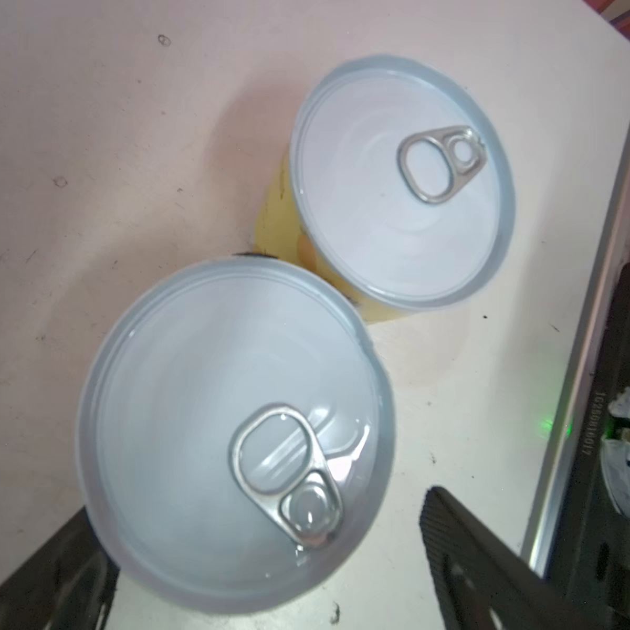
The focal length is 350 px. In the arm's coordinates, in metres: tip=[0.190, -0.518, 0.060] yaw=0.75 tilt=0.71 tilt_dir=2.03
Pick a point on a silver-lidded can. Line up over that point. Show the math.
Silver-lidded can: pixel (233, 430)
Going straight down, the gripper lands at: (270, 513)
Gap right in the image ≈ -0.012 m
Gap up in the image ≈ 0.021 m
Image right, in the arm's axes = (cos(yaw), sin(yaw)) = (cos(0.75), sin(0.75)) = (0.732, 0.682)
Image up, in the arm's axes = (-sin(yaw), cos(yaw)) = (-0.682, 0.732)
Move = gap right · image right + gap up · image up = -0.012 · (0.732, 0.682) + 0.021 · (-0.682, 0.732) = (-0.023, 0.007) m
New position = tip + move = (0.190, -0.518) + (-0.023, 0.007) = (0.167, -0.511) m
Distance to move = √((-0.023)² + 0.007²) = 0.024 m
Lined up already (within 0.02 m)? 0.024 ≥ 0.02, so no
